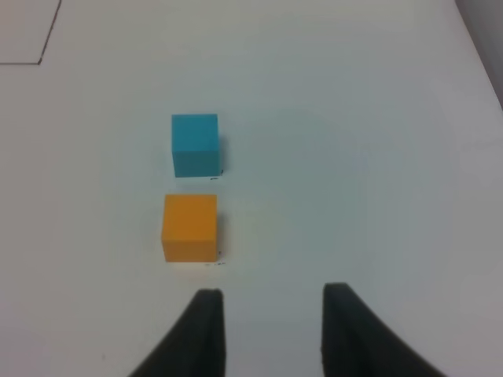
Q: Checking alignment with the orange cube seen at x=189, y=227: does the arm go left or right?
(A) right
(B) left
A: (B) left
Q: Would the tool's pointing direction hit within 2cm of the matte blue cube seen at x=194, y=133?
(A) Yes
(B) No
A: (B) No
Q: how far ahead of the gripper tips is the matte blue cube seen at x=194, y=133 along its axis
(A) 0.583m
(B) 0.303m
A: (B) 0.303m
